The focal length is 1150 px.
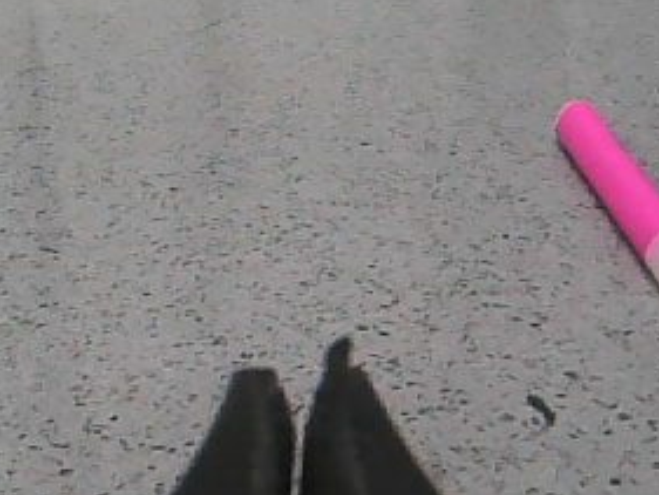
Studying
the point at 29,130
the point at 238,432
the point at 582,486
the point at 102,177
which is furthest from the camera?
the point at 29,130

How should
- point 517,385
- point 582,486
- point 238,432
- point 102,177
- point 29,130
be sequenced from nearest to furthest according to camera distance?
point 238,432 < point 582,486 < point 517,385 < point 102,177 < point 29,130

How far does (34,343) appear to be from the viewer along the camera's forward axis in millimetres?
296

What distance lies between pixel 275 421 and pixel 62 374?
19.5 cm

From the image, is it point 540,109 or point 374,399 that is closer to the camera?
point 374,399

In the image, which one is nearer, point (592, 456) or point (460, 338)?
point (592, 456)

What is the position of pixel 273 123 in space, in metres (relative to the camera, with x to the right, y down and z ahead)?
(-0.021, -0.046, 0.425)

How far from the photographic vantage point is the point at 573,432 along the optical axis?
10.48 inches

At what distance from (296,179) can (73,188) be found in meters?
0.073

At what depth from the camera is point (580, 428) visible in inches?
10.54

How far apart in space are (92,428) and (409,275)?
0.336ft

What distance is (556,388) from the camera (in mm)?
280

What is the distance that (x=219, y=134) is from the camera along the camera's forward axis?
41.7cm

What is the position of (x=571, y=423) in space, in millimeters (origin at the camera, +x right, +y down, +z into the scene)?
(54, 39, 269)

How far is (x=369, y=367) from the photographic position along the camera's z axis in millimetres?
287

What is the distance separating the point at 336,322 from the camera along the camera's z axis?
0.306 meters

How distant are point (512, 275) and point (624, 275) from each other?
0.101 ft

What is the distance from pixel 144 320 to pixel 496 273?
98 mm

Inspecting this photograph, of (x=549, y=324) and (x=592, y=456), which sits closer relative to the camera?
(x=592, y=456)

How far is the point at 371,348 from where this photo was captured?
29.5 centimetres

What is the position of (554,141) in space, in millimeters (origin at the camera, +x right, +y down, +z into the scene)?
(79, -37, 408)

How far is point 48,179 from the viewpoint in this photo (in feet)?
1.256

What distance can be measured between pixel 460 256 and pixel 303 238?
0.047 meters
